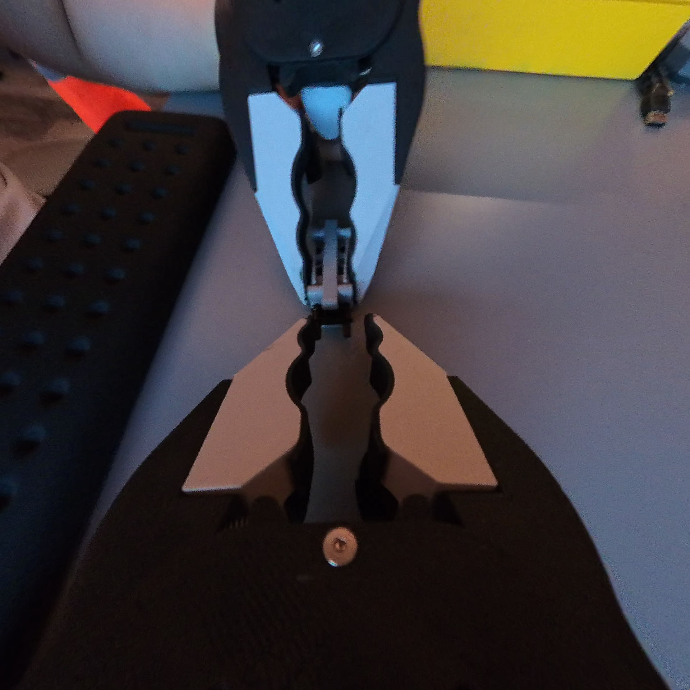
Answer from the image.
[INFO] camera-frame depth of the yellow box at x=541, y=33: 9.6 in.
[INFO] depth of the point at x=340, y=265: 6.6 in.
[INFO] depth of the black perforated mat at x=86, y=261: 6.4 in.
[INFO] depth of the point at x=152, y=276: 6.5 in.
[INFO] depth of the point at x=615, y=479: 5.5 in.
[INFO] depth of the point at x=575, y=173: 8.7 in.
